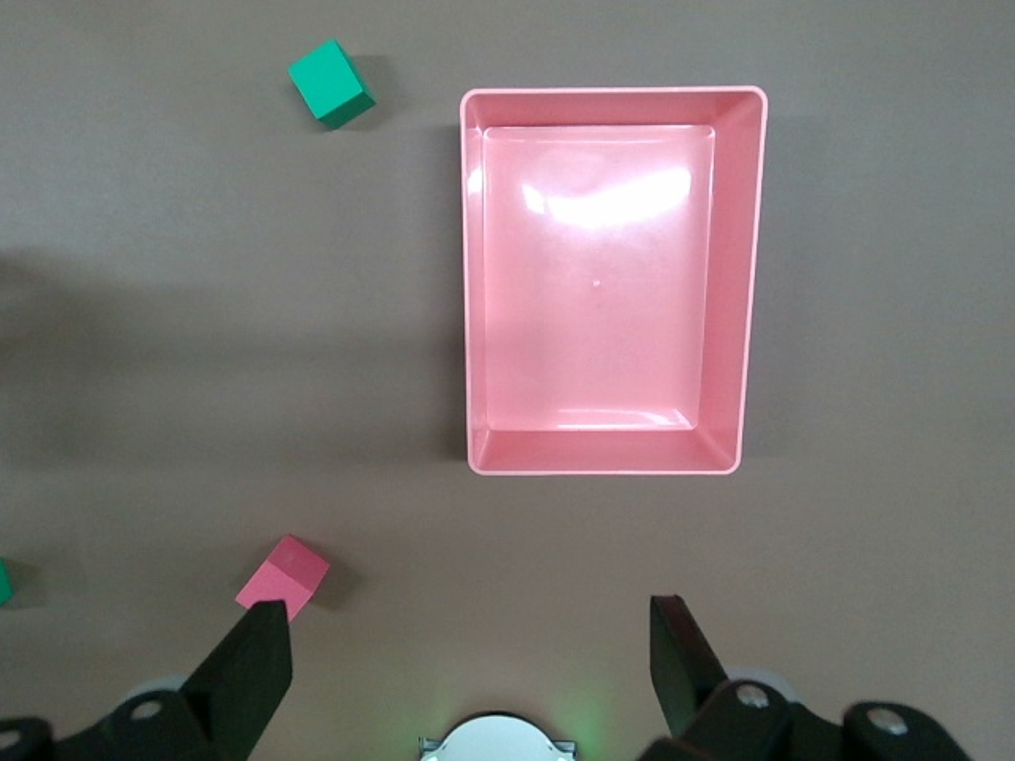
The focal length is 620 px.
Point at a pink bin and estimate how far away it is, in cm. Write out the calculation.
Position in the image: (470, 284)
Opposite edges: (612, 91), (615, 473)
Span in pixels = sqrt((615 - 612)^2 + (473 - 91)^2) = 382 px
Physical span: about 32.8 cm
Depth = focal length * physical span / span in pixels = 620 * 32.8 / 382 = 53.2 cm
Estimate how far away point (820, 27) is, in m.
0.547
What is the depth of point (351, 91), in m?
0.525
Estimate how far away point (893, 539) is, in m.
0.661
